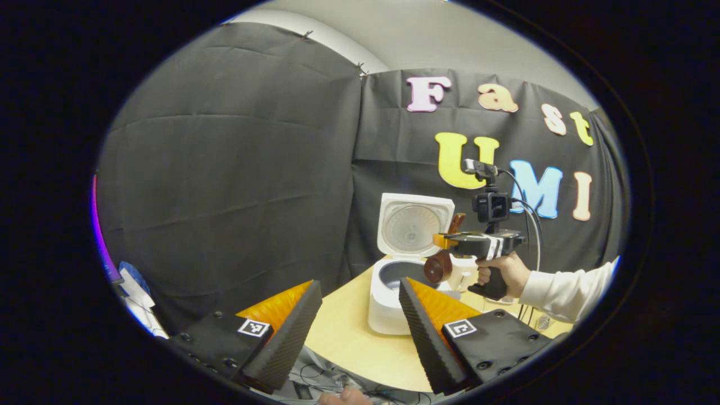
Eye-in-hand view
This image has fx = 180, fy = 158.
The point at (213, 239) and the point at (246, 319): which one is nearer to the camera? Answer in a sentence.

In the depth comparison of the point at (213, 239) and the point at (246, 319), the closer one is the point at (246, 319).

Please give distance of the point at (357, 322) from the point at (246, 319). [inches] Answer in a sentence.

In the real scene, the point at (357, 322) and the point at (246, 319) are separated by 22.6 inches, point to point.

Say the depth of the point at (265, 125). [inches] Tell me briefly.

The point at (265, 125) sits 26.9 inches from the camera.

